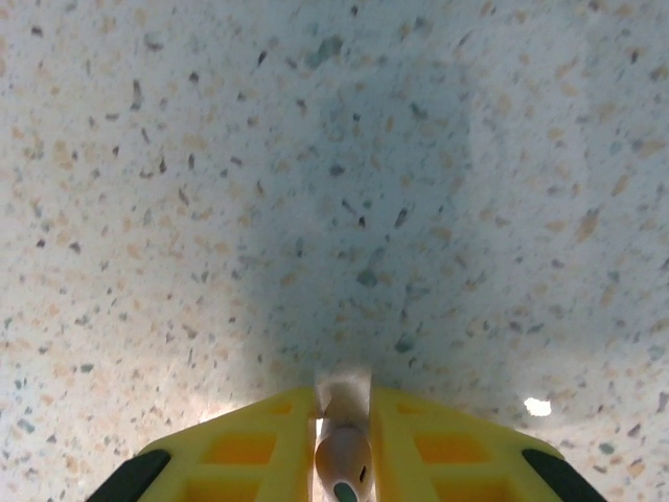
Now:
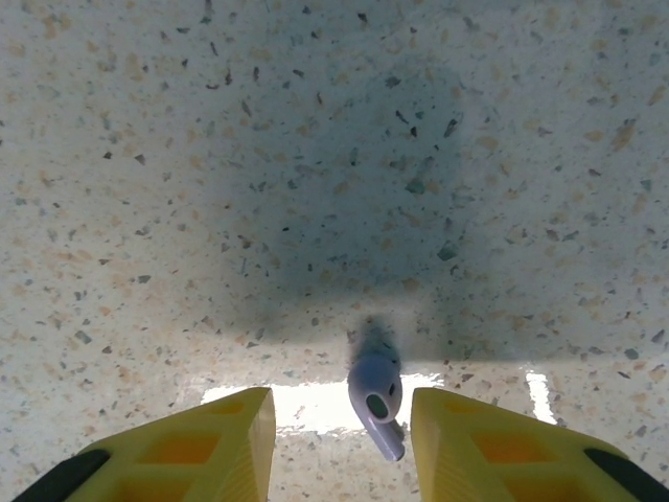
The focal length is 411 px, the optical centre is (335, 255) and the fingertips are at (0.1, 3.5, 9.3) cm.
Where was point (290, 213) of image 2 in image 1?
[235, 304]
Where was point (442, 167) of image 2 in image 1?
[394, 258]
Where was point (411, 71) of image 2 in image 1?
[356, 159]
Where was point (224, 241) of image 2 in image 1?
[168, 331]
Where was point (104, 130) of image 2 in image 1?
[35, 217]
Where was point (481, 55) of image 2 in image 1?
[430, 143]
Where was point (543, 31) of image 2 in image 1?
[495, 119]
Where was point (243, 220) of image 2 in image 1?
[186, 310]
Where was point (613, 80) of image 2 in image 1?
[573, 169]
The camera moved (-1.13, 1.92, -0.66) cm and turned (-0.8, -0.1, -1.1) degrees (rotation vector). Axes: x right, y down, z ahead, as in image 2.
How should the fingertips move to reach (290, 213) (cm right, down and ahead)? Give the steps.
Same point in image 1: (235, 304)
Lens distortion: small
Corrected for the turn = (235, 304) rotated by (0.8, 0.1, 1.1) degrees = (235, 296)
Shift in y = 296 - 213 = 83 px
Pixels from centre = 296 - 255 = 41 px
Depth = (focal length * move down - pixels from centre * move ahead) / shift = (411 * 1.92 - 41 * (-0.66)) / 83 = (789.12 - (-27.06)) / 83 = 816.18 / 83 = 9.8 cm
Right of the camera = (x - centre x) * depth / focal length = (290 - 335) * 9.8 / 411 = -1.1 cm
Down from the camera = (y - centre y) * depth / focal length = (213 - 255) * 9.8 / 411 = -1.0 cm
From the fingertips = (right, down, depth) - fingertips = (-1.1, -1.0, 9.8) - (0.1, 3.5, 9.3) = (-1.2, -4.5, 0.5) cm
If I closed now, would that point be between the fingertips? no
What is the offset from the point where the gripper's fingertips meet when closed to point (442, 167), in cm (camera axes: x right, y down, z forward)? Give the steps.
Same point in image 1: (394, 258)
Lens distortion: small
Corrected for the turn = (394, 258) rotated by (0.8, 0.1, 1.1) degrees = (395, 253)
Shift in y = 253 - 167 = 86 px
Pixels from centre = 253 - 255 = -2 px
Depth = (focal length * move down - pixels from centre * move ahead) / shift = (411 * 1.92 - (-2) * (-0.66)) / 86 = (789.12 - 1.32) / 86 = 787.8 / 86 = 9.2 cm
Right of the camera = (x - centre x) * depth / focal length = (442 - 335) * 9.2 / 411 = 2.4 cm
Down from the camera = (y - centre y) * depth / focal length = (167 - 255) * 9.2 / 411 = -2.0 cm
From the fingertips = (right, down, depth) - fingertips = (2.4, -2.0, 9.2) - (0.1, 3.5, 9.3) = (2.3, -5.5, -0.1) cm
If I closed now, would that point be between the fingertips? no
